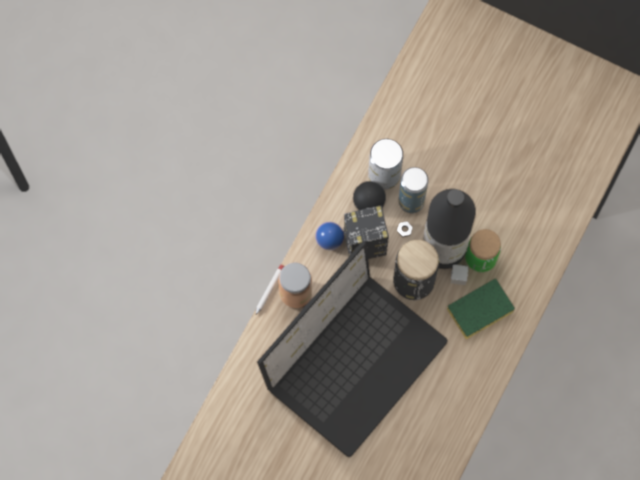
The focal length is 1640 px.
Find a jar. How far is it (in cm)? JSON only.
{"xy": [483, 250], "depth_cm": 316.2}
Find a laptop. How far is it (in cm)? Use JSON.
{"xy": [349, 355], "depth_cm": 318.5}
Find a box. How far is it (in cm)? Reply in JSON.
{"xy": [366, 231], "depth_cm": 314.4}
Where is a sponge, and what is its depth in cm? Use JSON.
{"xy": [480, 308], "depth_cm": 320.1}
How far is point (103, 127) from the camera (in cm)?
427.1
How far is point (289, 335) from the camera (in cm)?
303.1
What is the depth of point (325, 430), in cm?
314.2
